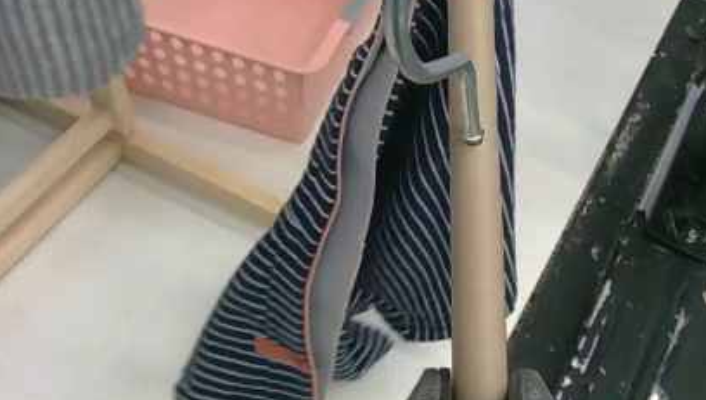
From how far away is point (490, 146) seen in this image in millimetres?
147

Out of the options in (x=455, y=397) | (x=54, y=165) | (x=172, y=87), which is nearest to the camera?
(x=455, y=397)

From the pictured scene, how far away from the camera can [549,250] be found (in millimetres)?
555

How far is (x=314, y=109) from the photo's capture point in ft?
1.935

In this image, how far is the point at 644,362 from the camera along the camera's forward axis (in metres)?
0.492

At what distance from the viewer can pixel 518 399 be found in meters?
0.115

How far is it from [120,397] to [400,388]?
168 mm

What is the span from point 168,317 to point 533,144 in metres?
0.317

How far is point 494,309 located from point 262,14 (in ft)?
1.930

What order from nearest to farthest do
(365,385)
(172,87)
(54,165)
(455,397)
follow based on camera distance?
(455,397)
(365,385)
(54,165)
(172,87)

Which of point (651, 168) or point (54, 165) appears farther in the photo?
point (651, 168)

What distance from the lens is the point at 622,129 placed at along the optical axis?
0.640 m

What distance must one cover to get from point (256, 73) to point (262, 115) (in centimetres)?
4.4

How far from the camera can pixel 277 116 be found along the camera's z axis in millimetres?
582

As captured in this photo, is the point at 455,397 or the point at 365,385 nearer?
the point at 455,397

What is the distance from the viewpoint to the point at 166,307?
1.666ft

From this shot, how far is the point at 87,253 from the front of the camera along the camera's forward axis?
53.0cm

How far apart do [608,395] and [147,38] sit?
40.1cm

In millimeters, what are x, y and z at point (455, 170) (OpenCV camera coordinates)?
(20, -6, 146)

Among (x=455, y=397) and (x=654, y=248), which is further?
(x=654, y=248)

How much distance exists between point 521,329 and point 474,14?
38.8cm

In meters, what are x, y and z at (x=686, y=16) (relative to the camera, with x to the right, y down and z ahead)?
(0.343, -0.191, 0.746)

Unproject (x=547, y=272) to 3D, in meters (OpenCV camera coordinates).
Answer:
(0.145, 0.054, 0.543)
